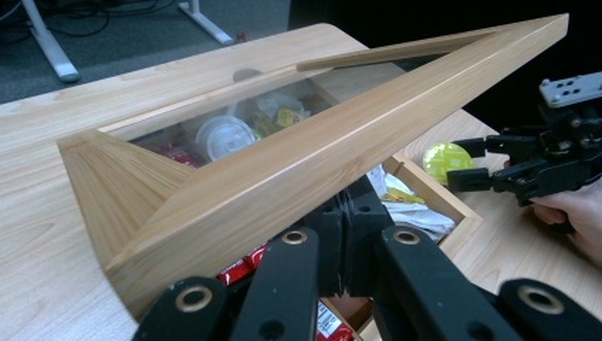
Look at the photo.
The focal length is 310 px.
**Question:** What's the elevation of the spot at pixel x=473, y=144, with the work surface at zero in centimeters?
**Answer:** Its height is 4.1 centimeters.

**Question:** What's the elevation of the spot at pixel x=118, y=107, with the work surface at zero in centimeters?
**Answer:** Its height is 0.0 centimeters.

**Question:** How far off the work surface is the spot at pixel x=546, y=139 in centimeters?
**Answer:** Its height is 9.5 centimeters.

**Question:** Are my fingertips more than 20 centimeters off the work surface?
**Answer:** no

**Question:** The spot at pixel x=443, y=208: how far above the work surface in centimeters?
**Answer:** Its height is 6.7 centimeters.

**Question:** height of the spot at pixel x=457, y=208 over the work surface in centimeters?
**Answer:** Its height is 7.4 centimeters.

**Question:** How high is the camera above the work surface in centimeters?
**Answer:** The camera is at 26.0 centimeters.

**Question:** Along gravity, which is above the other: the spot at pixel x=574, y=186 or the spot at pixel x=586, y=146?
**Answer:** It's the spot at pixel x=586, y=146.

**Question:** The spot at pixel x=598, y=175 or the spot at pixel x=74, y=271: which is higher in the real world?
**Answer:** The spot at pixel x=598, y=175 is higher.

